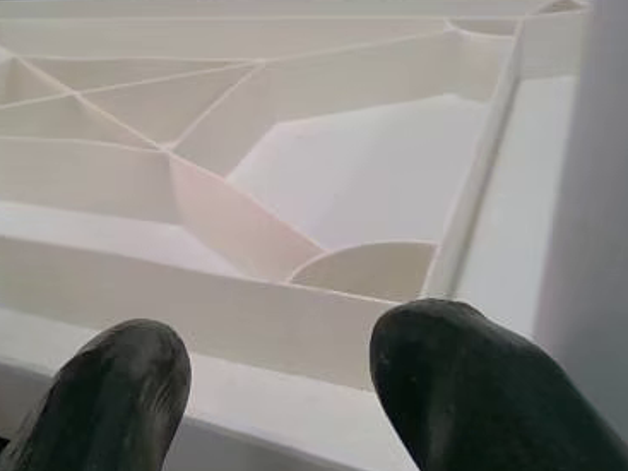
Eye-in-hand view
What depth does the camera see pixel (158, 401) at? Report lengths in millimetres. Roughly is fine. Just the number.
77
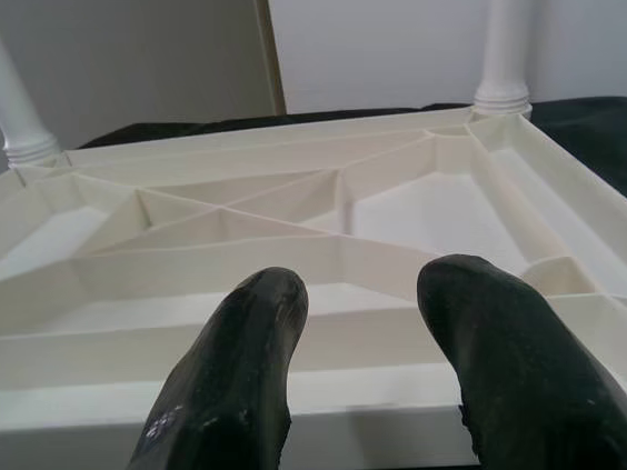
What depth does the camera see pixel (544, 96) at? Report lengths in millimetres. Roughly is fine. Just the number.
492
